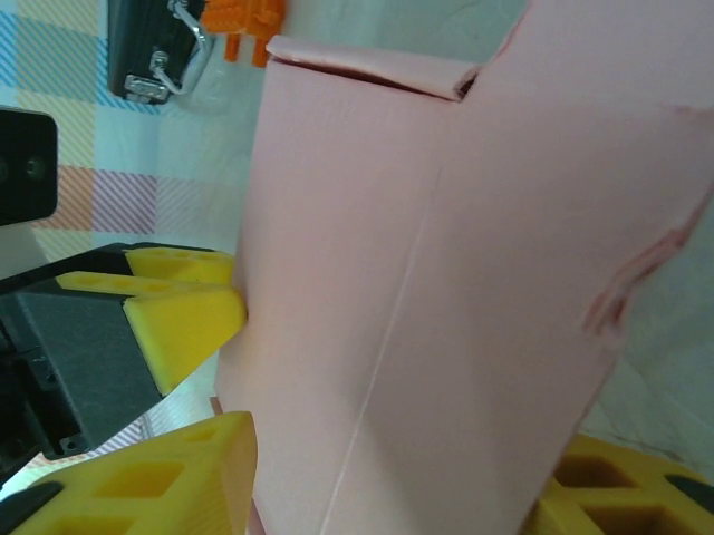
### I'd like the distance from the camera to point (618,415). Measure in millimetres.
91 millimeters.

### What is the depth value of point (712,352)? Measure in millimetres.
About 78 millimeters.

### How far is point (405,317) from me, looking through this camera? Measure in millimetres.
It's roughly 81 millimeters from the lens.

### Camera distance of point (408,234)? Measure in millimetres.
Depth: 80 millimeters.

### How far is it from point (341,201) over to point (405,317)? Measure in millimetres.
About 33 millimeters, straight-line.

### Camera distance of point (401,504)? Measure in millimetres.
Its depth is about 83 millimeters.

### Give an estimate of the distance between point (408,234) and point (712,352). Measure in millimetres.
58 millimeters

